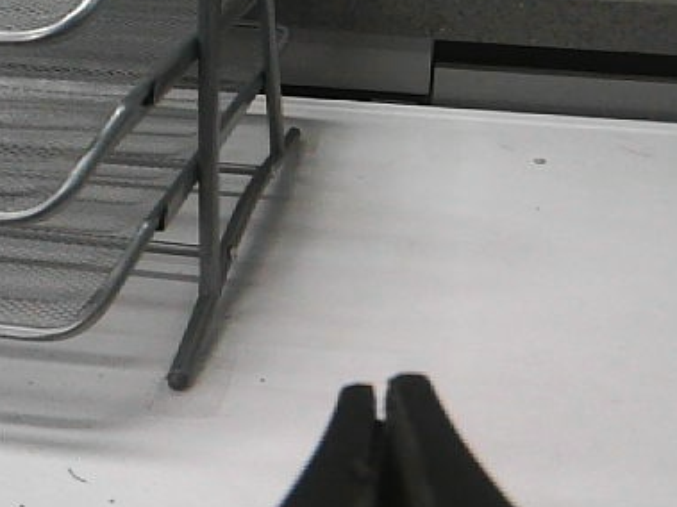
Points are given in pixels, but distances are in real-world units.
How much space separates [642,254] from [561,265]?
2.04 inches

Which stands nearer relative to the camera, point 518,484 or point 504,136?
point 518,484

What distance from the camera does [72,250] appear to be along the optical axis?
1.595 ft

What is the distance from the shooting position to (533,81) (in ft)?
2.23

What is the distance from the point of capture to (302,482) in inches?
3.41

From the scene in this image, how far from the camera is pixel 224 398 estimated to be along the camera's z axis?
1.296 feet

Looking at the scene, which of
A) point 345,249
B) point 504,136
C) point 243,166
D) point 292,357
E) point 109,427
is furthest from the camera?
point 504,136

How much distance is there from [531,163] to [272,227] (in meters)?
0.20

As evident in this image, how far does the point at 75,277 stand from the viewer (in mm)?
465

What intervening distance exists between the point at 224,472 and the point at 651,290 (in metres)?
0.25

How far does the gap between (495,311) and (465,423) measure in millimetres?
88

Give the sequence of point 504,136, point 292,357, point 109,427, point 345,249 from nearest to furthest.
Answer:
point 109,427 < point 292,357 < point 345,249 < point 504,136

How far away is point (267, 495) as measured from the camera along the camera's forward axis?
349 mm

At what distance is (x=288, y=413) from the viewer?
15.27 inches

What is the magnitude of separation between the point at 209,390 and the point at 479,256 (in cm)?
18.1

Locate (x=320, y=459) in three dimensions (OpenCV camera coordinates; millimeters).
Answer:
(-2, 21, 93)

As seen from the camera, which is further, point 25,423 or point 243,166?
point 243,166

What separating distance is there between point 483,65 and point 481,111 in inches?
1.52

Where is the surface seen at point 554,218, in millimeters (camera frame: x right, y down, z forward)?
(134, -21, 538)

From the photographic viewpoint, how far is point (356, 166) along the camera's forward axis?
1.958 feet

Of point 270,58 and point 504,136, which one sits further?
point 504,136

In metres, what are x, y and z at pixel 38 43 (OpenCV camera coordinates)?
(-0.105, -0.074, 0.312)

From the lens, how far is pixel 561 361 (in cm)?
41.9
